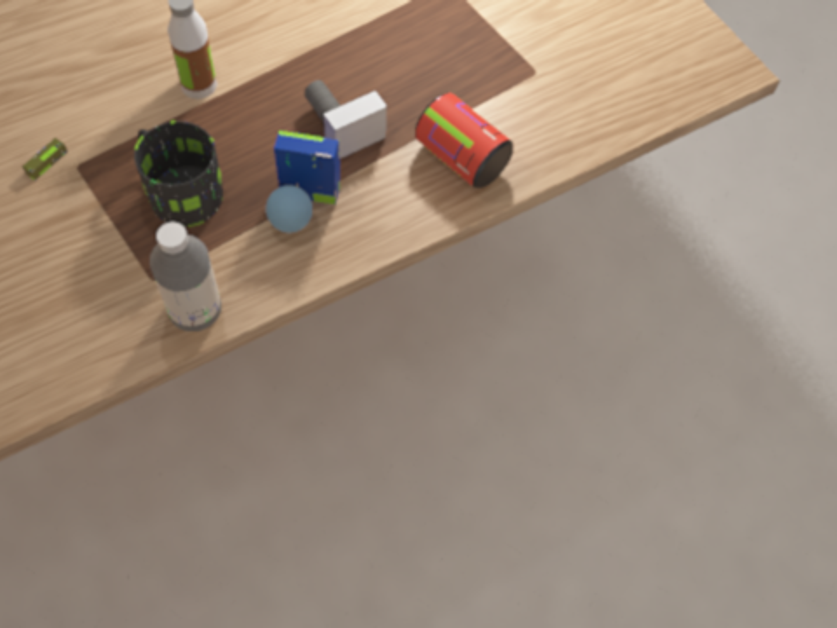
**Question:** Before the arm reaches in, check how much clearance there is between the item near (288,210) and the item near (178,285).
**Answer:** 4 inches

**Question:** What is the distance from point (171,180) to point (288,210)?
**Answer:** 7 inches

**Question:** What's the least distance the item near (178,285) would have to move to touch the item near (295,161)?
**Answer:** 6 inches

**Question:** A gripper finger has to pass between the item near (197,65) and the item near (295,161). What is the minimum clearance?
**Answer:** 7 inches

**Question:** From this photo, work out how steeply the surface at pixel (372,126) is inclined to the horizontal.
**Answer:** 90 degrees

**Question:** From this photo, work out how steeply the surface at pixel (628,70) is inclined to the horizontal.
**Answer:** 0 degrees

